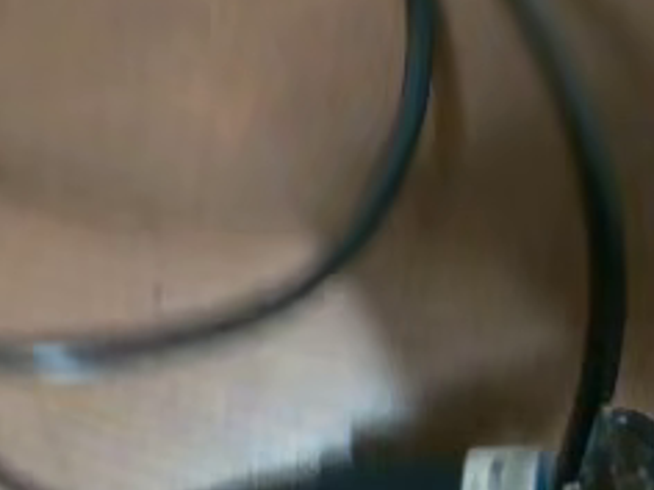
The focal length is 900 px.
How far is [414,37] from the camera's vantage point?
6.61 inches

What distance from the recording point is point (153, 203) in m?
0.18

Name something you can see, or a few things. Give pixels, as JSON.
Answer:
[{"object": "black cable", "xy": [605, 253]}]

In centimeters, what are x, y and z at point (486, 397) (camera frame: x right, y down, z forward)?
(2.6, 2.6, 15.9)

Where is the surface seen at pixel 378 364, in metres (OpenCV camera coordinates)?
(0.009, 0.021, 0.165)

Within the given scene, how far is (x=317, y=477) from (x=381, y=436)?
0.57 inches

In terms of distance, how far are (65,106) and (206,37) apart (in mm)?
37

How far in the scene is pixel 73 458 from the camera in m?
0.18

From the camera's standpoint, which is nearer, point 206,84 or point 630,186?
point 630,186

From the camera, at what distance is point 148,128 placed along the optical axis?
7.26 inches

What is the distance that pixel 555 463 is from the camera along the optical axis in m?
0.15

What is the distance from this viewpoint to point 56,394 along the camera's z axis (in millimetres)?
187

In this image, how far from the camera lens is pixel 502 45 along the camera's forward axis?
0.533ft

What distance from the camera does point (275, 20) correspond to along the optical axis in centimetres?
17.7

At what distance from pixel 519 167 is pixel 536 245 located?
14 mm

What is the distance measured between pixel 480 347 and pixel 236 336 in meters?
0.05

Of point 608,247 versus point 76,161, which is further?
point 76,161
